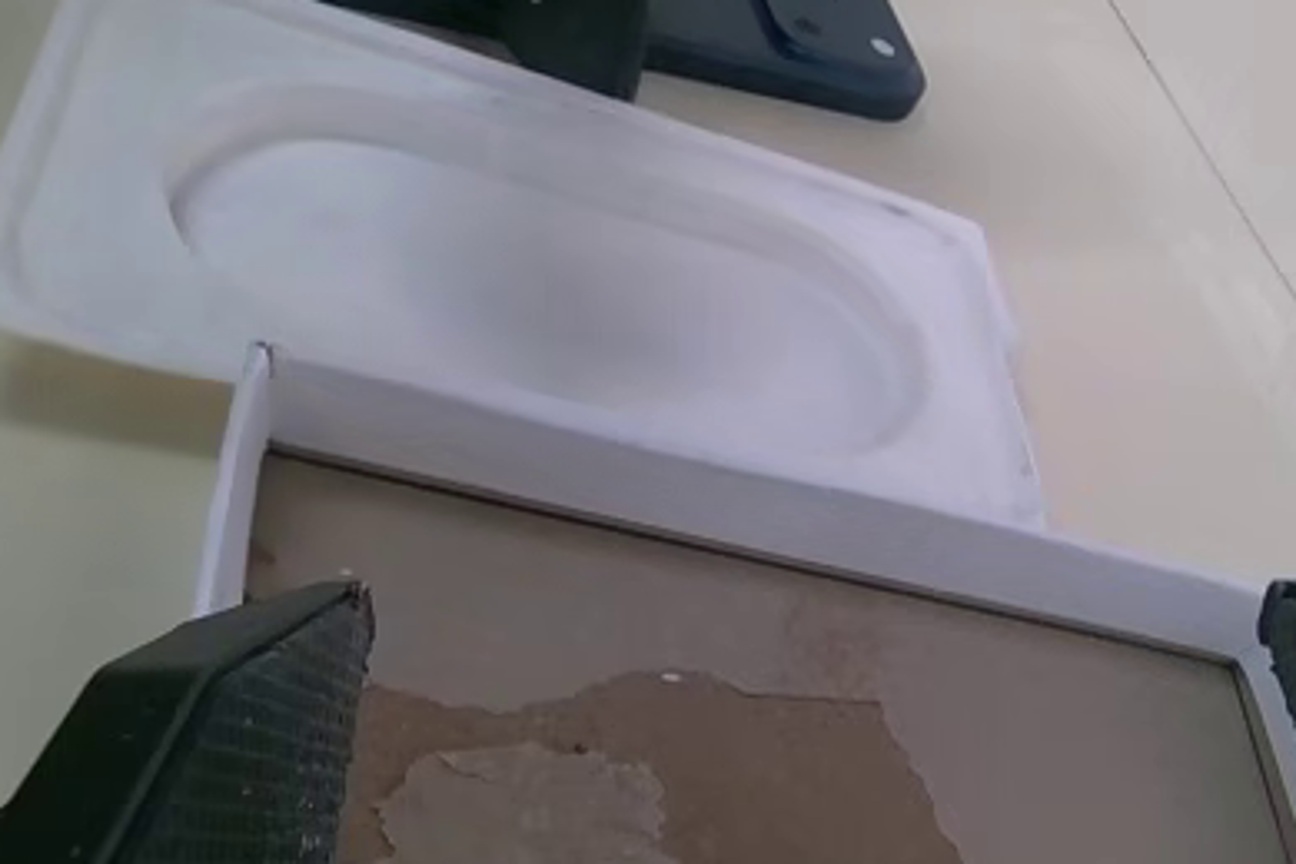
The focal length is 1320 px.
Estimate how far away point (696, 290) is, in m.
0.250
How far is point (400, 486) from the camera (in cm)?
20.0
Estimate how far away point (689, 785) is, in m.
0.191
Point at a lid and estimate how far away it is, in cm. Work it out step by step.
Pixel: (237, 164)
Opposite edges: (15, 125), (1012, 387)
Size in the image = √((1012 - 15)² + (387 - 125)²) = 1031 px
True size ≈ 18.4 cm
Distance = focal length × true size / size in the image = 1320 × 18.4 / 1031 = 23.6 cm
